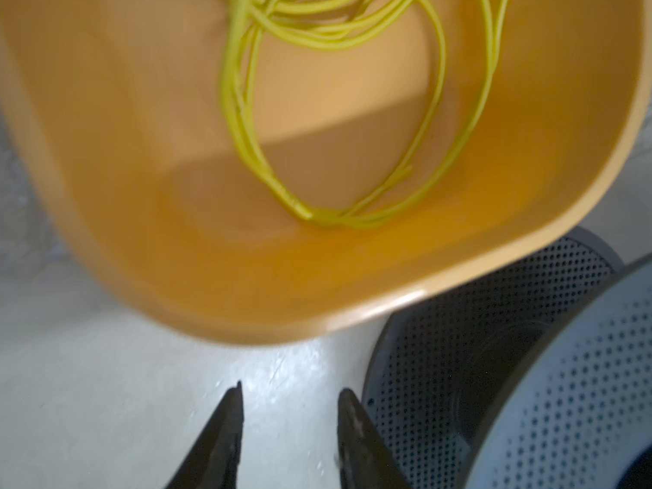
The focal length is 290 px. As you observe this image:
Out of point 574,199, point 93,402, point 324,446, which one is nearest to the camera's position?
point 574,199

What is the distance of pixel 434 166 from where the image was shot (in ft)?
0.504

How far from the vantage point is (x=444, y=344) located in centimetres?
17.2

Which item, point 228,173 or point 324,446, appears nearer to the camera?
point 228,173

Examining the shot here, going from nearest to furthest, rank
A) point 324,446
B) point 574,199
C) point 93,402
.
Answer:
point 574,199 → point 93,402 → point 324,446

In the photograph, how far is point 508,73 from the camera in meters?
0.141

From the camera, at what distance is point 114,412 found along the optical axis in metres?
0.125

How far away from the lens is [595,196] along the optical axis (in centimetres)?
9.6

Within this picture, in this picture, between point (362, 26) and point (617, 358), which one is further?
point (362, 26)

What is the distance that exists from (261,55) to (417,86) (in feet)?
0.247

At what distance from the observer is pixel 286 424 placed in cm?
15.3

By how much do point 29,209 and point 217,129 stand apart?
81mm

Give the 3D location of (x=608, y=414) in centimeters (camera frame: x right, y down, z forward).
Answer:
(9.5, 5.4, 11.3)

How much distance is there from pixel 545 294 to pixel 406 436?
4.44 inches

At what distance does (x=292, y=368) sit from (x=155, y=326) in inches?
2.71

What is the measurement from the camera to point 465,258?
89mm

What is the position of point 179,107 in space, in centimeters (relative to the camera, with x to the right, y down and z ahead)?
(-6.2, -5.4, 11.4)

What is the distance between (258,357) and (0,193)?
12.6 centimetres

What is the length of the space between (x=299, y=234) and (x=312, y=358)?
62 millimetres

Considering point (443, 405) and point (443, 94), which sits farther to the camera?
point (443, 405)

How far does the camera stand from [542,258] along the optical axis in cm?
18.4

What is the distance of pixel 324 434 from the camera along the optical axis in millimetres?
160

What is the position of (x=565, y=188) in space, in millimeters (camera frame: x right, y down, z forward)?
(76, -17, 103)
